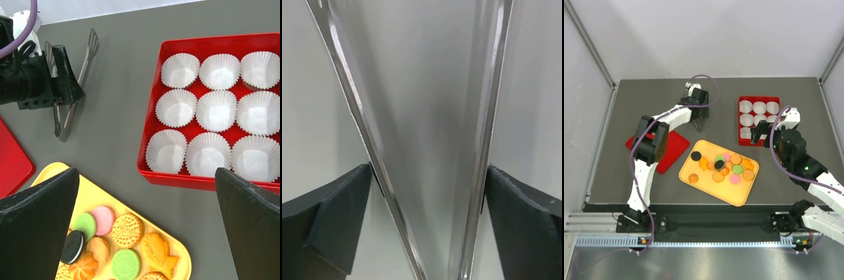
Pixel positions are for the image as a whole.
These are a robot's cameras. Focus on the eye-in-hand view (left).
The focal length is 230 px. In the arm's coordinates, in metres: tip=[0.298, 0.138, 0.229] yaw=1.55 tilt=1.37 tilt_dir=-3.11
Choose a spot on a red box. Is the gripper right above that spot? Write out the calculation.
Red box: pixel (222, 39)
Going straight down, the gripper lands at: (186, 223)
Error right in the picture: about 0.092 m
Error up in the picture: about 0.290 m
Picture right, in the arm's axes = (cos(yaw), sin(yaw)) = (cos(1.55), sin(1.55)) = (0.021, 1.000)
Picture up, in the arm's axes = (-sin(yaw), cos(yaw)) = (-1.000, 0.021)
Move = error right * picture right + error up * picture up = 0.092 * (0.021, 1.000) + 0.290 * (-1.000, 0.021) = (-0.288, 0.098) m
Goal = tip + move = (0.298, 0.138) + (-0.288, 0.098) = (0.010, 0.236) m
Distance to move = sqrt((-0.288)^2 + 0.098^2) = 0.304 m
Lined up (within 0.02 m)? 0.304 >= 0.02, so no
